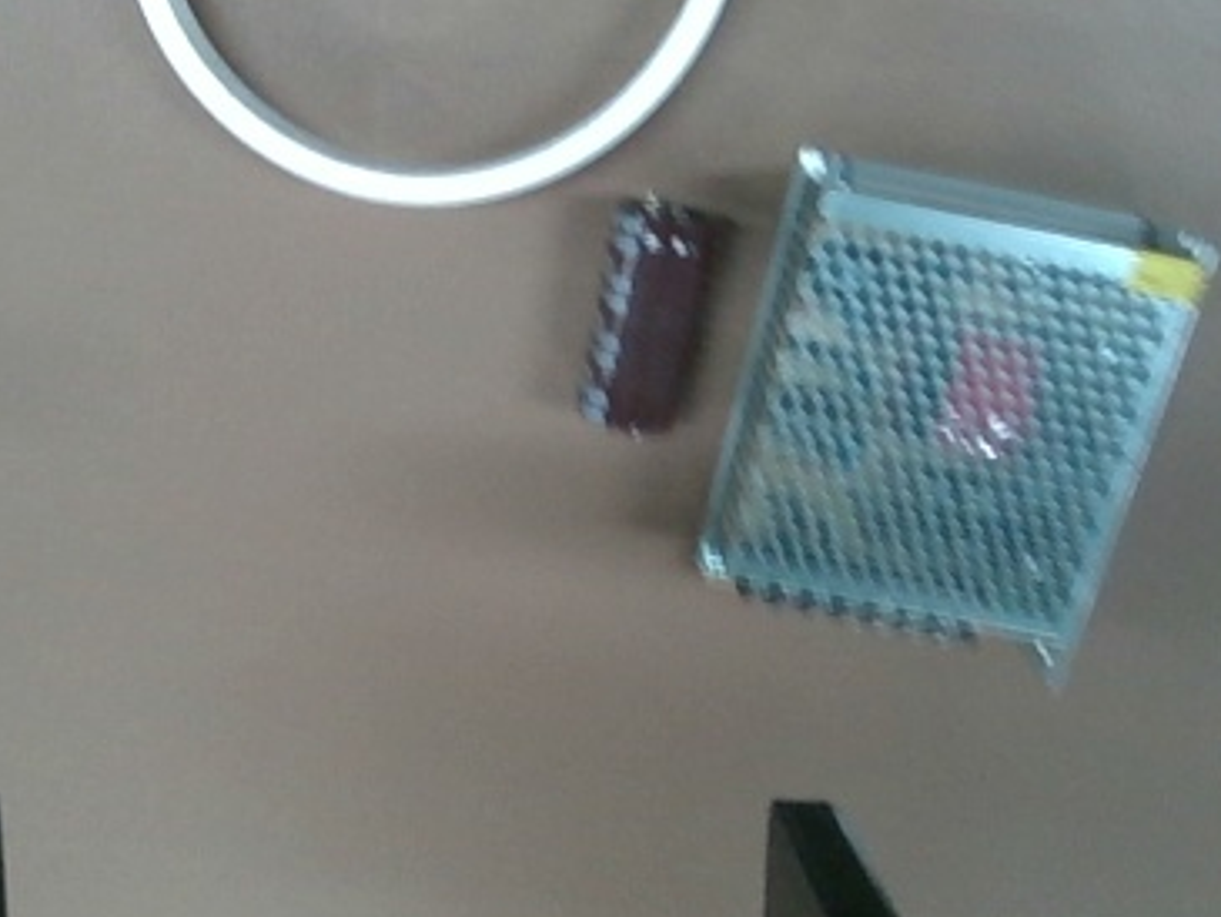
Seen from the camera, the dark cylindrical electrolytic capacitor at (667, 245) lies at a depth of 35.2 cm.
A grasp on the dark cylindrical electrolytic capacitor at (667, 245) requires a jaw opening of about 3.1 cm.
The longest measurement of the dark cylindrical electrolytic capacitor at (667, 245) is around 6.4 cm.
